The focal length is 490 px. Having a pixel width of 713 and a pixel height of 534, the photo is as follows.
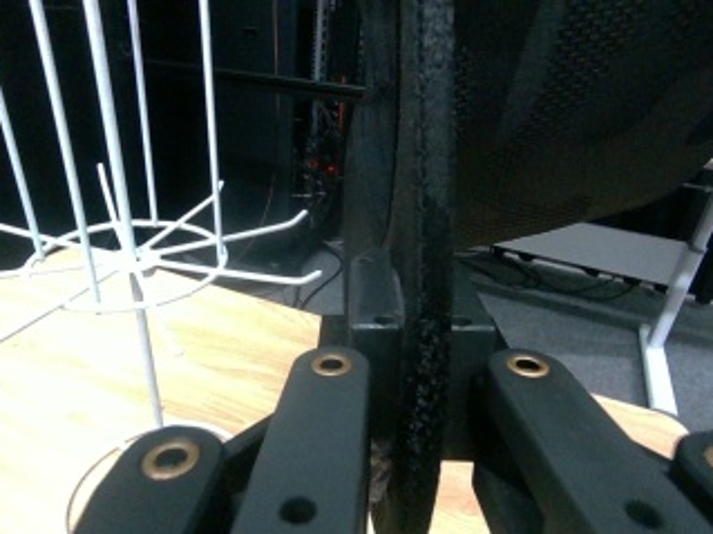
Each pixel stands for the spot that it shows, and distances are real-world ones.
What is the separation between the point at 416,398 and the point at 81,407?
454 mm

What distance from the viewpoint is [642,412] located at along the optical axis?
19.42 inches

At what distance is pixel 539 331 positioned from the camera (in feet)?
5.77

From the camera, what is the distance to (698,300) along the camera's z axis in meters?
2.02

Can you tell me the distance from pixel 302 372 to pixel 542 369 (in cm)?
3.6

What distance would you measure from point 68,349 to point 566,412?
55.0cm

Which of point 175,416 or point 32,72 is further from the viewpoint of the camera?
point 32,72

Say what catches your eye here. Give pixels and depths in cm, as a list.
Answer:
- rack [132, 262]: 25.9 cm
- white stand leg [658, 372]: 152.7 cm

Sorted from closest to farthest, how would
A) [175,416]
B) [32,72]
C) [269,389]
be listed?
1. [175,416]
2. [269,389]
3. [32,72]

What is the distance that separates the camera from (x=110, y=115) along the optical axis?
0.748 ft

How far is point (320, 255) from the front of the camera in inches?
81.62

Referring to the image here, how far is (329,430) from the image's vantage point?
60 mm

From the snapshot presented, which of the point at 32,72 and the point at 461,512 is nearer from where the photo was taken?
the point at 461,512

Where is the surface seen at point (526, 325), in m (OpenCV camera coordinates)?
(0.625, 0.214, 1.791)

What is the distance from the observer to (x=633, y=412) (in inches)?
19.38

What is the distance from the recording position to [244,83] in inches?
51.01

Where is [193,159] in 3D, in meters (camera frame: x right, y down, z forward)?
(-0.582, -0.383, 1.728)

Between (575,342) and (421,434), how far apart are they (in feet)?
5.97
